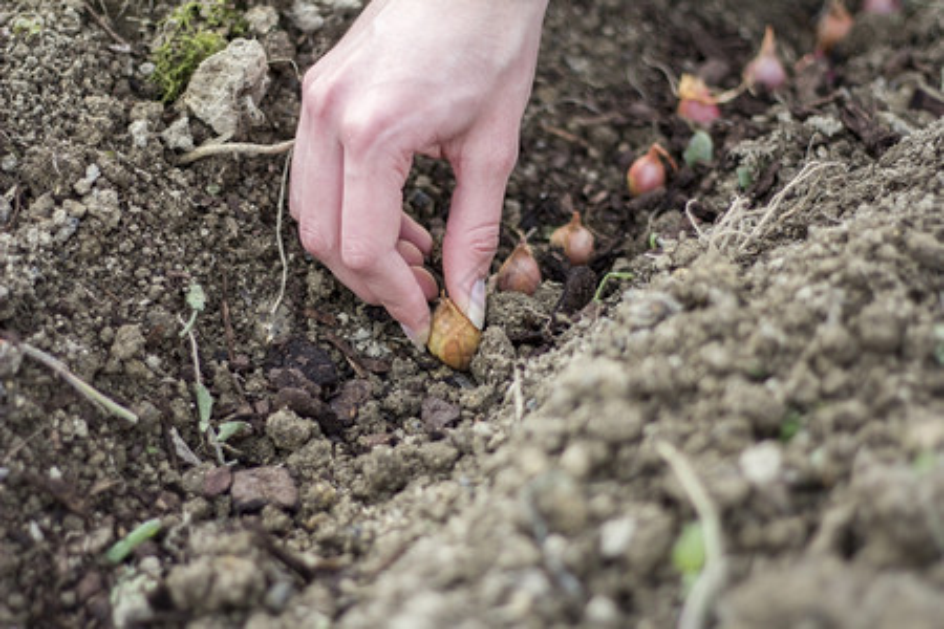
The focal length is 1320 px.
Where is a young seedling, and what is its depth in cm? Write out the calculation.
Position in the image: (200, 386)
Opposite edges: (191, 284), (221, 462)
Span in the image = sqrt((221 - 191)^2 + (462 - 284)^2) = 181 px
Physical span ≈ 6.5 cm
Depth = focal length * physical span / span in the image = 1320 * 6.5 / 181 = 47.4 cm
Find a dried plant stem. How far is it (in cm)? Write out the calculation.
Position in the image: (282, 248)
Opposite edges: (269, 342), (290, 149)
Span in the image = sqrt((290 - 269)^2 + (342 - 149)^2) = 194 px
Physical span ≈ 7.5 cm
Depth = focal length * physical span / span in the image = 1320 * 7.5 / 194 = 51.0 cm
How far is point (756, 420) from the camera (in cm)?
37.3
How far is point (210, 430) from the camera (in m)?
0.46
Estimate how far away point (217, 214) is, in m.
0.51
